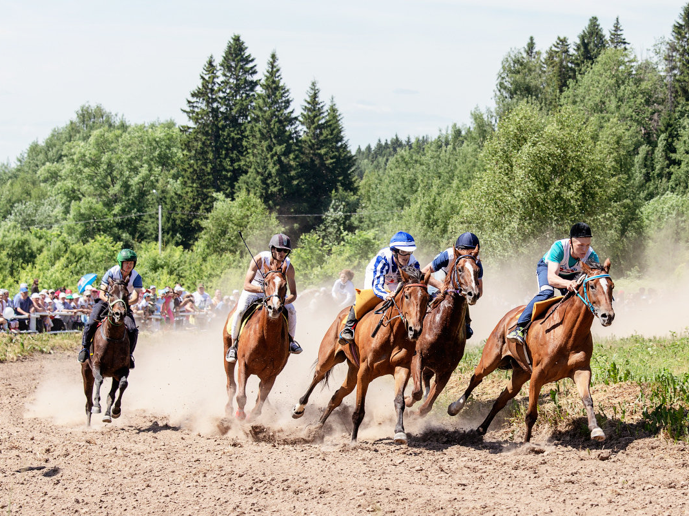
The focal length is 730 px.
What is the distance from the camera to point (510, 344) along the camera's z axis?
9.49 metres

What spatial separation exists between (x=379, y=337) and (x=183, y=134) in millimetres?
72095

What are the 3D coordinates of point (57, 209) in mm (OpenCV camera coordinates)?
(-29540, -5025, 76048)

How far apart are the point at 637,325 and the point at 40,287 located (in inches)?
1420

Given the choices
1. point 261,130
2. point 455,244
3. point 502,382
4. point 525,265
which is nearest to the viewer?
point 455,244

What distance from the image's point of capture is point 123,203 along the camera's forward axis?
250 feet

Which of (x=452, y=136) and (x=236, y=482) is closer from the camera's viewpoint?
(x=236, y=482)

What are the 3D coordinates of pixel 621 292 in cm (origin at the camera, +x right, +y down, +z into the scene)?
(1280, 160, 3362)

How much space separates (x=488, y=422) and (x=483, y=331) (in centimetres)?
1476

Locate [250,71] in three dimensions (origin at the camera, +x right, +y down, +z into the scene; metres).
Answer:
(-9.95, -19.87, 78.07)

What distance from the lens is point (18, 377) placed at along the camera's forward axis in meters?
16.5

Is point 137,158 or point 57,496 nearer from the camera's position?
point 57,496

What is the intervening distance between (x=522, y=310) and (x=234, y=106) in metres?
70.4

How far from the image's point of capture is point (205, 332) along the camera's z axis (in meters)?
24.5

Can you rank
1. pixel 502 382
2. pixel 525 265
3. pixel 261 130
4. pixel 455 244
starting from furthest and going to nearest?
1. pixel 261 130
2. pixel 525 265
3. pixel 502 382
4. pixel 455 244

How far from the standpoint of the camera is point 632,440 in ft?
28.3

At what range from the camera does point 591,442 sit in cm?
890

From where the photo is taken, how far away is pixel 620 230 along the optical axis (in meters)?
50.2

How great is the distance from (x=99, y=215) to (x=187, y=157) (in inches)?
416

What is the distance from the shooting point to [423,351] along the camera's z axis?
900 cm

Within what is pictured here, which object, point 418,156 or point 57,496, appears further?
point 418,156

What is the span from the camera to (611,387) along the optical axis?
34.9 feet

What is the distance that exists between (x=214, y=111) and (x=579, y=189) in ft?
157
